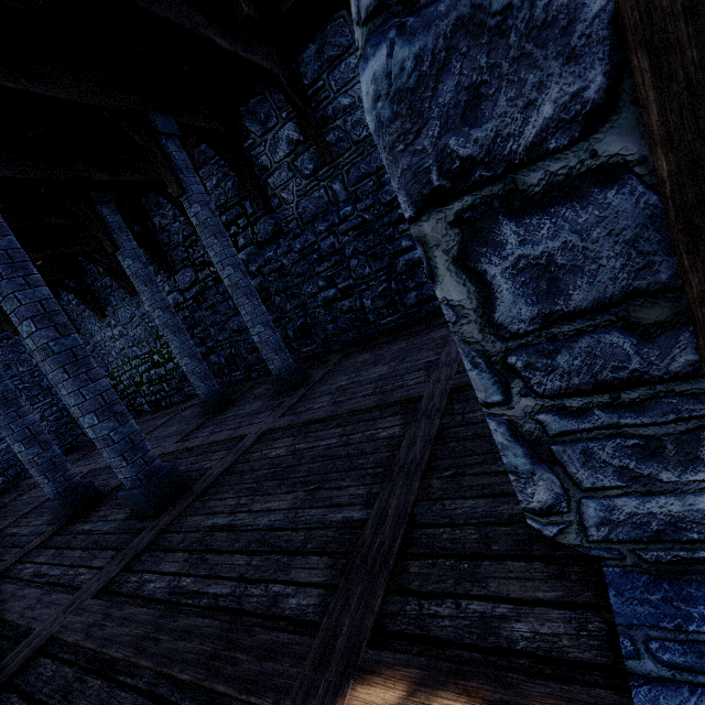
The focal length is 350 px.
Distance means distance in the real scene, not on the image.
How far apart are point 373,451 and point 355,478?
1.31 ft

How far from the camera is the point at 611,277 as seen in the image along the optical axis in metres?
1.10

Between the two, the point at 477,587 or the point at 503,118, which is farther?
the point at 477,587

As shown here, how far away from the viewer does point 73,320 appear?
13.8 m

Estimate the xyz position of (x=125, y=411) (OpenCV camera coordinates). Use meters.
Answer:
(-2.87, 0.74, 4.44)

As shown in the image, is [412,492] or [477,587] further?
[412,492]

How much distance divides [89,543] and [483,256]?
566 centimetres

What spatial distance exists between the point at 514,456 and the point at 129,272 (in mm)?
8711

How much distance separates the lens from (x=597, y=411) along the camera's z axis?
1266mm

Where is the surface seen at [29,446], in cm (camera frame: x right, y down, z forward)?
(-499, 145, 545)

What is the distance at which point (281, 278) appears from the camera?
28.8 ft

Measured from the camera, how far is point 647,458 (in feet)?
4.14

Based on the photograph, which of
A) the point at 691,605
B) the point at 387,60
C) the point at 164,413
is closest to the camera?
the point at 387,60

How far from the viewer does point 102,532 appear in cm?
460

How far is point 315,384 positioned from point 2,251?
15.1 ft

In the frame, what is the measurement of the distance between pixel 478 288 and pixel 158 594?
339 cm

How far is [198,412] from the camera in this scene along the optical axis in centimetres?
936

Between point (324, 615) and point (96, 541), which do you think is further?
point (96, 541)

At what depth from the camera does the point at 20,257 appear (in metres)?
3.96

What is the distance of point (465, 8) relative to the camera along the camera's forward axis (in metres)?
0.99

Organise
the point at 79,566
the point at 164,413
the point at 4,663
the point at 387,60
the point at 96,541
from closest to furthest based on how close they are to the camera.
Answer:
the point at 387,60, the point at 4,663, the point at 79,566, the point at 96,541, the point at 164,413

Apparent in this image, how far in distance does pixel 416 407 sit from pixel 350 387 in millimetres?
1871

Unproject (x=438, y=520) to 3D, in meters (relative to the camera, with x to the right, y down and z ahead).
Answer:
(0.56, 1.09, 2.29)
